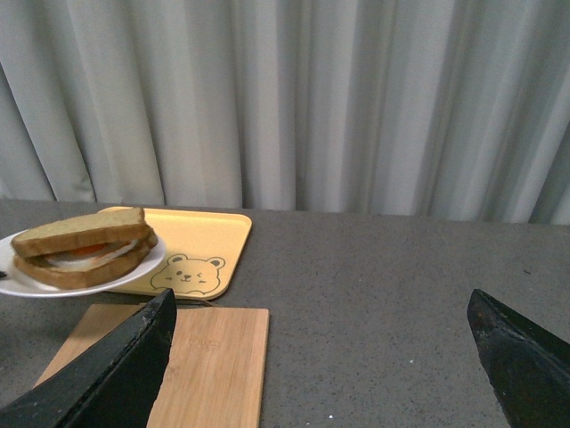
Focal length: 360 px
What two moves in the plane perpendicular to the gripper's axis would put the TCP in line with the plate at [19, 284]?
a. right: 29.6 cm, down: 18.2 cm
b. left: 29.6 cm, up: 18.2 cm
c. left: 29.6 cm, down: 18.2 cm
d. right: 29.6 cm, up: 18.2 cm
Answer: c
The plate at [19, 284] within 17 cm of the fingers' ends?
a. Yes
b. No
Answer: b
